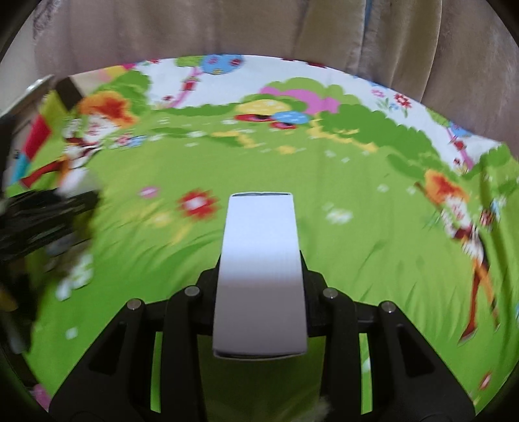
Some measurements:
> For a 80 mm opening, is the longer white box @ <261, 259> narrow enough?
Yes.
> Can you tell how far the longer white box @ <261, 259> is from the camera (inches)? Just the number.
3.3
